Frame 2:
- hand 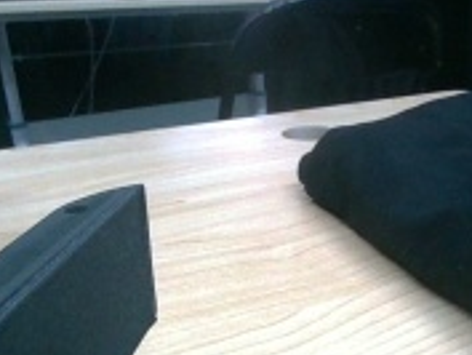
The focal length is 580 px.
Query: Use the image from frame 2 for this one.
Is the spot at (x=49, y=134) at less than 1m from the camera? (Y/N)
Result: N
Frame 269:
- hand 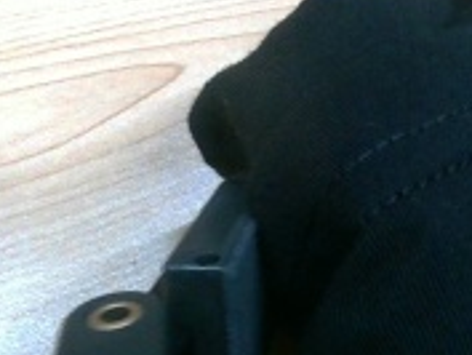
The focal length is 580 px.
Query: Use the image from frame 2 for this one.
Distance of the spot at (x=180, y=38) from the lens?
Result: 2.07m
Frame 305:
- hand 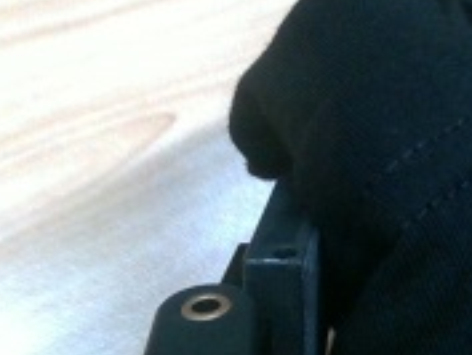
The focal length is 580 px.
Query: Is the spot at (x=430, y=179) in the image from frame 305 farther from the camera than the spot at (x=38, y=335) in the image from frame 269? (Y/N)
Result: N
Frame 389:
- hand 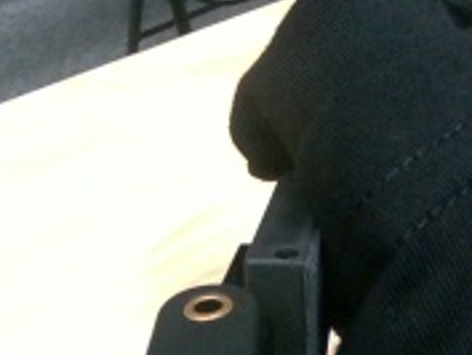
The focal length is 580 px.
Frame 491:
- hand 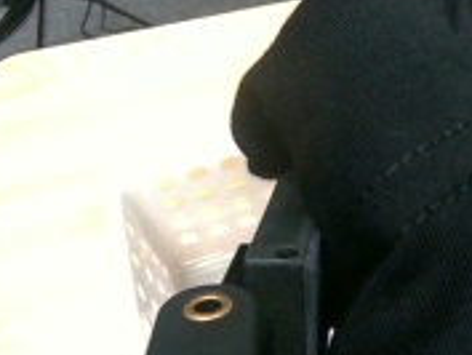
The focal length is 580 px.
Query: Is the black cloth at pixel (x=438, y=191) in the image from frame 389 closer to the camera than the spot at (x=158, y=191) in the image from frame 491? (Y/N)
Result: Y
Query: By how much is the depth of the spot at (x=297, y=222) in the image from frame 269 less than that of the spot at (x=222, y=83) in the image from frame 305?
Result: 0.12m
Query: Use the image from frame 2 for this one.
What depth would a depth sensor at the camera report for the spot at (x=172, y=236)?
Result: 0.33m
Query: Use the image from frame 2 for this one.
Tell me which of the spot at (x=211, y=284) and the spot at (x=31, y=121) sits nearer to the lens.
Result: The spot at (x=211, y=284)
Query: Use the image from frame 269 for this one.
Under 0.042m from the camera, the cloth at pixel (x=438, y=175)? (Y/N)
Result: N
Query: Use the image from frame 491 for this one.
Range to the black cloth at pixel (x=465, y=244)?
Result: 0.07m
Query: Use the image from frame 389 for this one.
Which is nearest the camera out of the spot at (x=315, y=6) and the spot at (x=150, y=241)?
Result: The spot at (x=315, y=6)
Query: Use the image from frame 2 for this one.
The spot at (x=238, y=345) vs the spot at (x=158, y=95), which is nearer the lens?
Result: The spot at (x=238, y=345)
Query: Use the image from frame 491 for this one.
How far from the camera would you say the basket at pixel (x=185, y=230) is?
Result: 0.30m
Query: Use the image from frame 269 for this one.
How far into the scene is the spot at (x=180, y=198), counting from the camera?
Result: 0.12m
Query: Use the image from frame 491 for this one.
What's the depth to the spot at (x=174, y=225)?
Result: 0.29m
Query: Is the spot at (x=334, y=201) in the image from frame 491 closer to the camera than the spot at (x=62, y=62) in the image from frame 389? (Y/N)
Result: Y
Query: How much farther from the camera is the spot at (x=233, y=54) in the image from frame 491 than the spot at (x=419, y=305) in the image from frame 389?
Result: 0.33m
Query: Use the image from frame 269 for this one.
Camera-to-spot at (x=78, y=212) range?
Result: 0.11m
